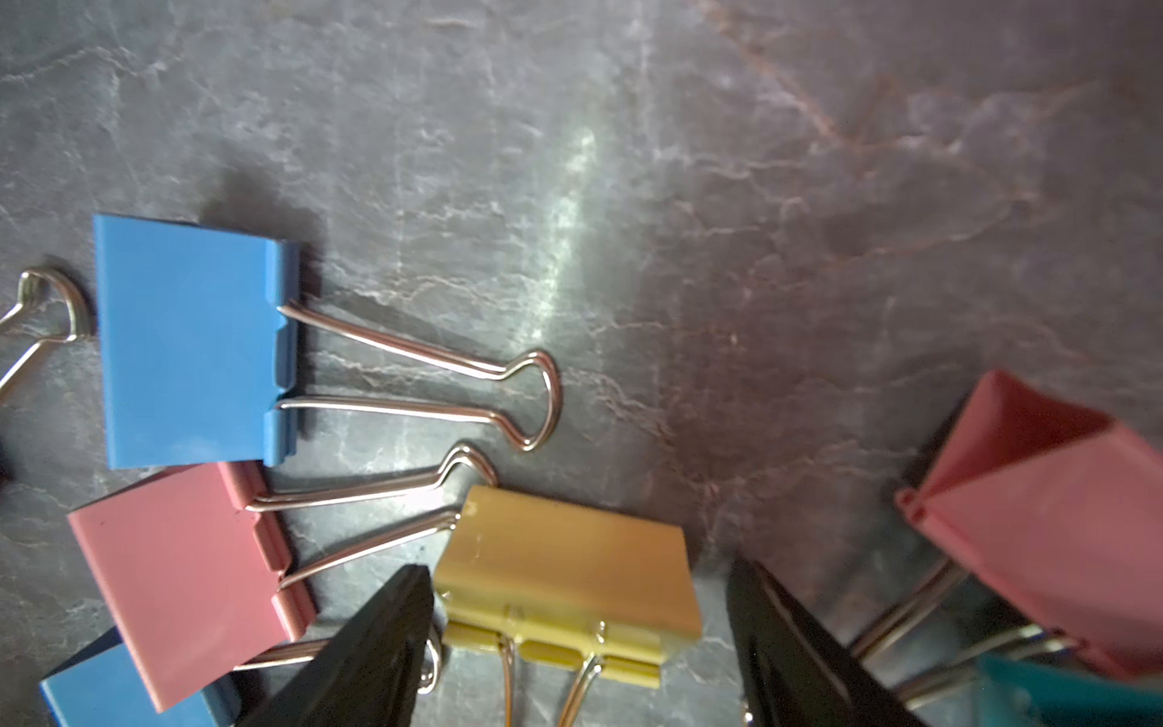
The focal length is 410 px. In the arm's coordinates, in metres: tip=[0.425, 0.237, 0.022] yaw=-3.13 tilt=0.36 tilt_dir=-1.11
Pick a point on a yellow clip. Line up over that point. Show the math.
Yellow clip: at (567, 561)
Spot straight below the gripper: (576, 591)
Error right in the image ≈ -0.001 m
Error up in the image ≈ 0.014 m
Image right, in the arm's axes = (cos(yaw), sin(yaw)) = (cos(-3.13), sin(-3.13)) = (-1.000, -0.012)
Image up, in the arm's axes = (-sin(yaw), cos(yaw)) = (0.012, -1.000)
Move = error right × image right + error up × image up = -0.001 × (-1.000, -0.012) + 0.014 × (0.012, -1.000) = (0.001, -0.014) m
Goal = tip + move = (0.425, 0.237) + (0.001, -0.014) = (0.426, 0.223) m
Distance to move = √(0.001² + (-0.014)²) = 0.014 m
Lined up before moving (within 0.02 m)? 0.014 < 0.02, so yes
